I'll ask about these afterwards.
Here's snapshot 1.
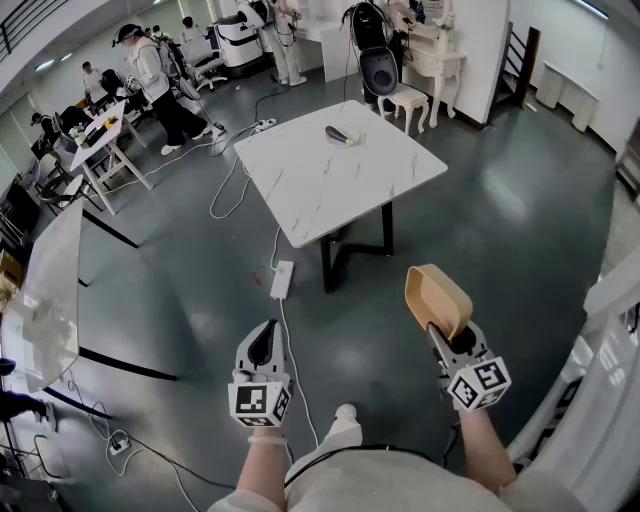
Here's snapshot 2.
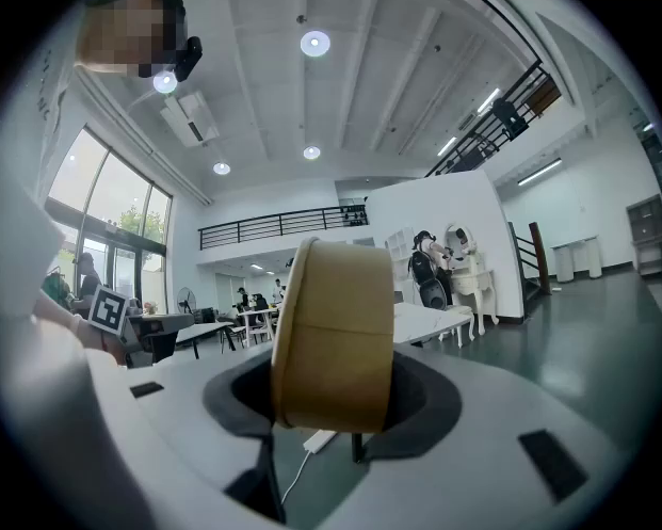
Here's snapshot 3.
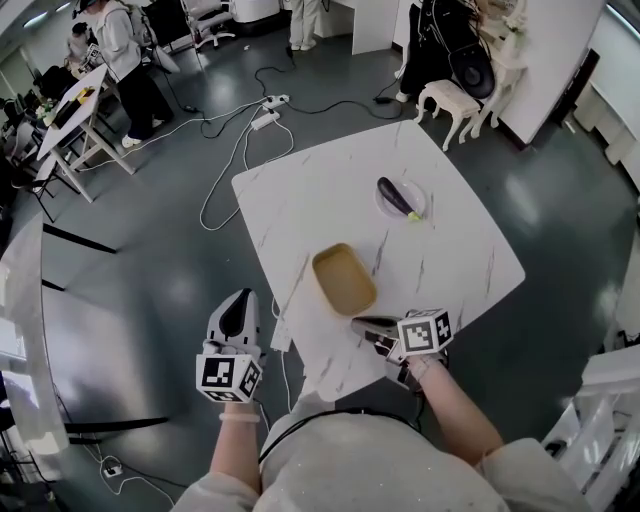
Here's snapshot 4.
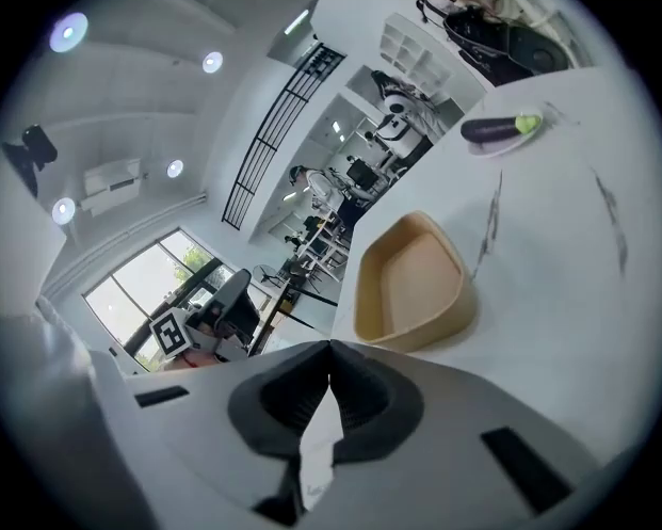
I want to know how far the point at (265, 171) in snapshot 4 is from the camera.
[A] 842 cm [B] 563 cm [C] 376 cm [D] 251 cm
C
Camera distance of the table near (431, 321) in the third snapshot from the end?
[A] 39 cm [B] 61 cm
B
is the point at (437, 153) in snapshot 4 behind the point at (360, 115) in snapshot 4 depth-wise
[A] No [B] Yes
A
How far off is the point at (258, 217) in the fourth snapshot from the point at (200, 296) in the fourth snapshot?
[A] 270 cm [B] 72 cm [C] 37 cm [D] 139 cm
A
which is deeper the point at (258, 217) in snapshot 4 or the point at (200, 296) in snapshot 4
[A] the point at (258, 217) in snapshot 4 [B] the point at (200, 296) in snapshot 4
A
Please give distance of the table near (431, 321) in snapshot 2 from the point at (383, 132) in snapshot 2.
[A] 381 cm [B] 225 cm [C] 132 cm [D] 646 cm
D
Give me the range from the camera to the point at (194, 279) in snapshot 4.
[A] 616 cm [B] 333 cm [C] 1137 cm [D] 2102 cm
B
